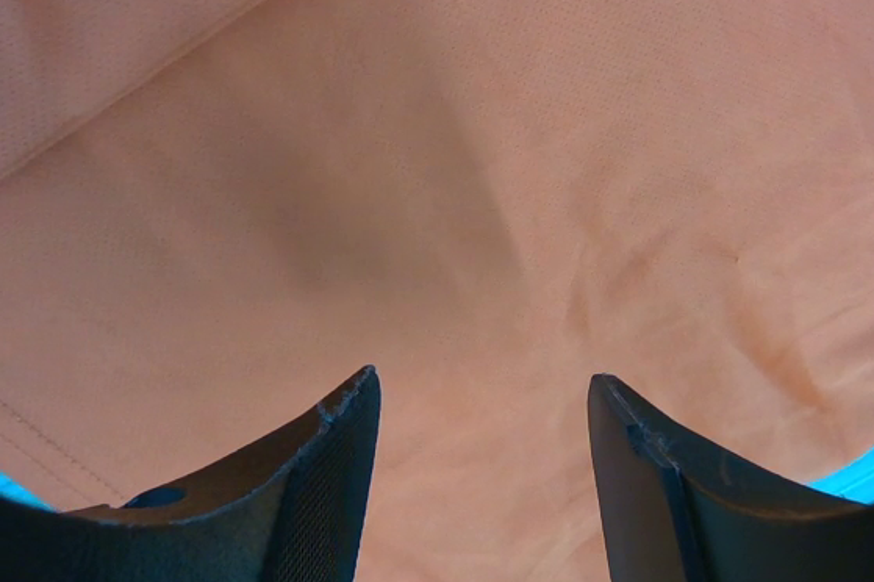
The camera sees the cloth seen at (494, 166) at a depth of 16.8 cm.
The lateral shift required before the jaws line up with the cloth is 0.2 cm right.
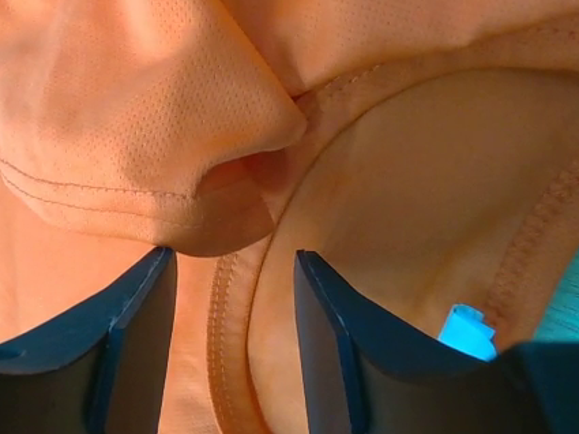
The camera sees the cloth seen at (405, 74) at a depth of 12.9 cm.
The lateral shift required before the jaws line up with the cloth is 4.2 cm right.
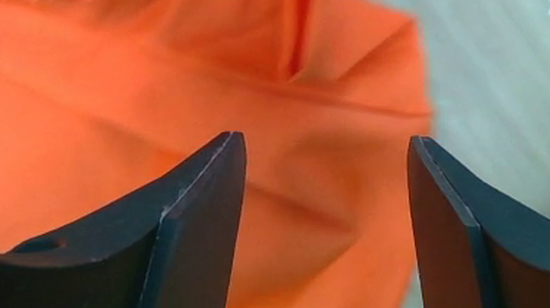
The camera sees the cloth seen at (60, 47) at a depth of 18.6 cm.
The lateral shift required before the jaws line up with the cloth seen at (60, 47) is 8.7 cm left.
